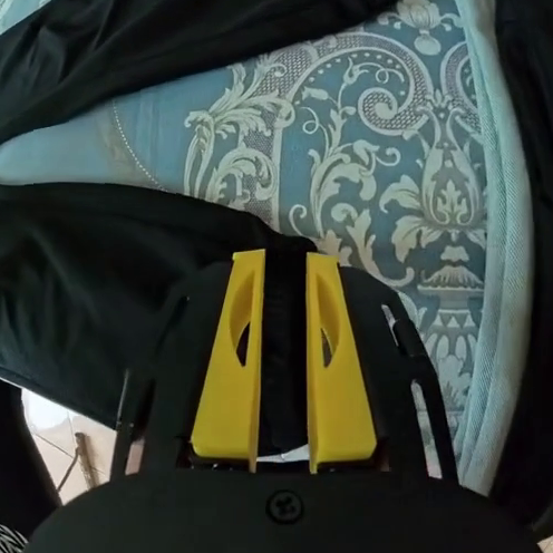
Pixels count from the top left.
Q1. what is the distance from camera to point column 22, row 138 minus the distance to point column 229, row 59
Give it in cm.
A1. 7.9 centimetres

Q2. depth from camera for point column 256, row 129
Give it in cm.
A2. 19.3 centimetres

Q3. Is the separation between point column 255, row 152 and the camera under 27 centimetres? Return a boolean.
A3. True

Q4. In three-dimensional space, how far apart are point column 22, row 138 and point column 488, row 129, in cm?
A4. 43.6 centimetres

